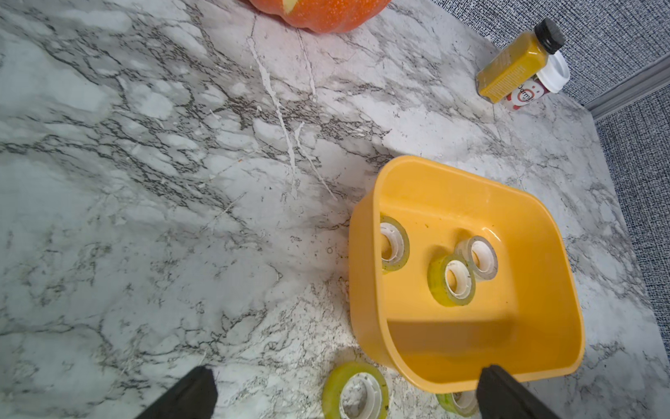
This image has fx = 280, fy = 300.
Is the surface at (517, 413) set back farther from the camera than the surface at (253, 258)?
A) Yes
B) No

B)

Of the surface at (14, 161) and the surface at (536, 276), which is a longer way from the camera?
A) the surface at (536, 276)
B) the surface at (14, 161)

A)

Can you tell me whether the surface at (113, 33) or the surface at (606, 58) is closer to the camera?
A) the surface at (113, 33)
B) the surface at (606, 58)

A)

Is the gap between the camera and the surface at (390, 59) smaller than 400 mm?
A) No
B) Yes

B)

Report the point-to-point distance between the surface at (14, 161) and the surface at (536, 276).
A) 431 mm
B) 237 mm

A)

